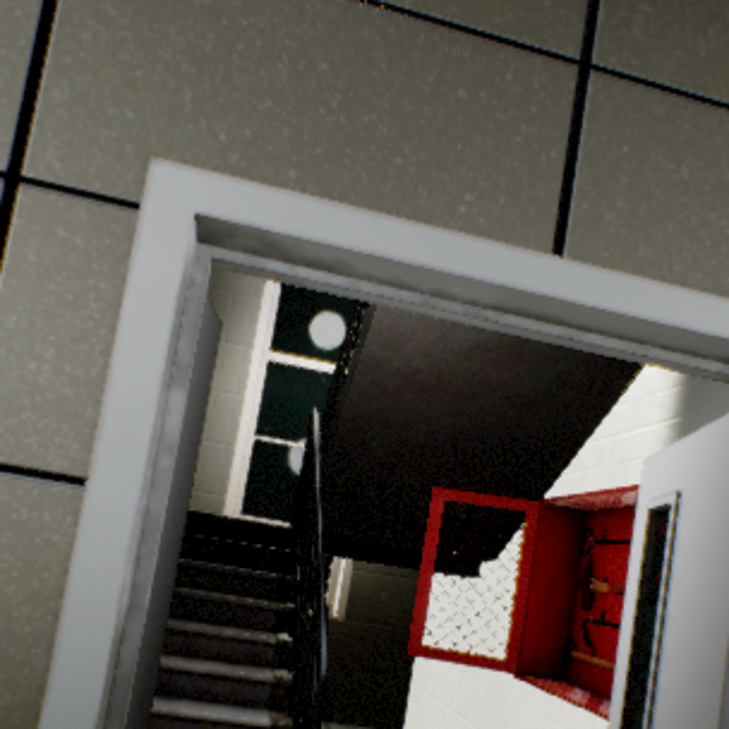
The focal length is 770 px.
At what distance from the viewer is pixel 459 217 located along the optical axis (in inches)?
61.1

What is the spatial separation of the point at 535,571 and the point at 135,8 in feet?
11.8

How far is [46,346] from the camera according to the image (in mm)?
1355

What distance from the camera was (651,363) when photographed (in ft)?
5.52

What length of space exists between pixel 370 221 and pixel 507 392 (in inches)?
122

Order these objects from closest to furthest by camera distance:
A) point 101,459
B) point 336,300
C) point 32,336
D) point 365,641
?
point 101,459 → point 32,336 → point 365,641 → point 336,300

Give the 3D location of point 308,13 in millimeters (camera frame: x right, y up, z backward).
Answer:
(-105, 642, -1589)

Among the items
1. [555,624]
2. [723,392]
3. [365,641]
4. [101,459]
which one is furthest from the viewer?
[365,641]

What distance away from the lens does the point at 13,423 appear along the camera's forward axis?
131cm

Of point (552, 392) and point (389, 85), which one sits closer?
point (389, 85)

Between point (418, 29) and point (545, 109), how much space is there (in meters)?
0.29

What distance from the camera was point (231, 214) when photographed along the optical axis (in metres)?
1.41

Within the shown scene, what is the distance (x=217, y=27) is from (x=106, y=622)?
43.0 inches

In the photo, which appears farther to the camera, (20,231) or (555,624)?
(555,624)

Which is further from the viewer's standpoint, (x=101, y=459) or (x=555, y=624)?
(x=555, y=624)

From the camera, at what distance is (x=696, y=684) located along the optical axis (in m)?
1.80

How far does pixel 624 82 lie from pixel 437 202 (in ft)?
1.60

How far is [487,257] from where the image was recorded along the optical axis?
4.86 ft

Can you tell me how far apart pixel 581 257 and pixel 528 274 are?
0.16 m

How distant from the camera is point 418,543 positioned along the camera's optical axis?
5625 millimetres

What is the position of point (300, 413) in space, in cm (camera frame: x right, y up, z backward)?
(-64, -55, -788)

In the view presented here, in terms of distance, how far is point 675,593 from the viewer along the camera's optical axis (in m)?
2.10

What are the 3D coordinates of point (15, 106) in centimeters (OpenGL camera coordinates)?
(-61, 43, -145)
